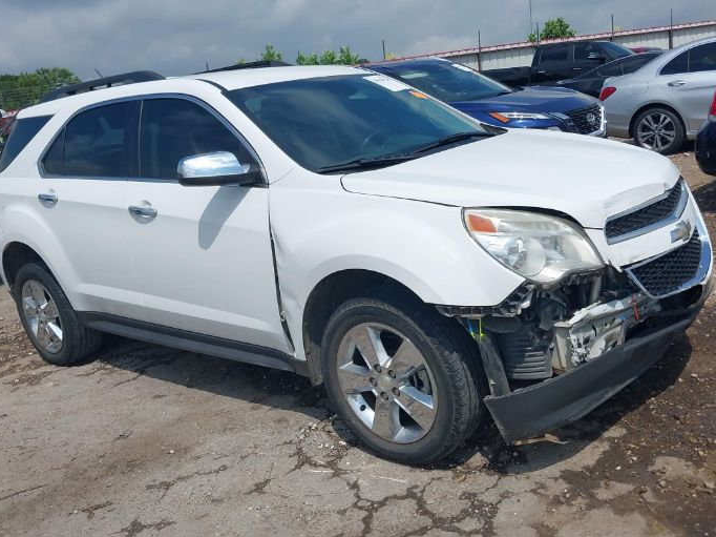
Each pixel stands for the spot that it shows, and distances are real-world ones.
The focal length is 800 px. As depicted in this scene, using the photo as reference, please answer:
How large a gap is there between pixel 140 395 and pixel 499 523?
2791 millimetres

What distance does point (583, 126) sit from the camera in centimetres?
855

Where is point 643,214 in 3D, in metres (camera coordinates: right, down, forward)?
(1.27, -0.24, 3.52)

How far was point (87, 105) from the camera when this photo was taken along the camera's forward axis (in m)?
5.22

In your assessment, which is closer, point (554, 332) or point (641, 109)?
point (554, 332)

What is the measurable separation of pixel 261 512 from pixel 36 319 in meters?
3.09

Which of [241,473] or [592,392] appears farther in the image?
[241,473]

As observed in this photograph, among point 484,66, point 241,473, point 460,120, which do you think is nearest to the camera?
point 241,473

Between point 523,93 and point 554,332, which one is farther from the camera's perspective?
point 523,93

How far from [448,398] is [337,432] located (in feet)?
3.23

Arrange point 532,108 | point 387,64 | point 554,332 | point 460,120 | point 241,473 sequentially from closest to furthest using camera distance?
point 554,332, point 241,473, point 460,120, point 532,108, point 387,64

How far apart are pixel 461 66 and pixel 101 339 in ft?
20.1

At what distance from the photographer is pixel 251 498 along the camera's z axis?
372 centimetres

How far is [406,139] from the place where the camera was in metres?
4.34

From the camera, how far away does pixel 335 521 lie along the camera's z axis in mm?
3420

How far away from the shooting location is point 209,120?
435 cm

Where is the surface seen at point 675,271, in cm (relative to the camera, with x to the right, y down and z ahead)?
(143, 1, 356)

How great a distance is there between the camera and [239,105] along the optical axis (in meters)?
4.26

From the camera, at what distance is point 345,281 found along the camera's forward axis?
3751 millimetres

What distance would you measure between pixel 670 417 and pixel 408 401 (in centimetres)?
126

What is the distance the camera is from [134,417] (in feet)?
16.0

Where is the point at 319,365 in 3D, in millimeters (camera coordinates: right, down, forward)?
(-190, 480, 4009)

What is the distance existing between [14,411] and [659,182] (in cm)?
419
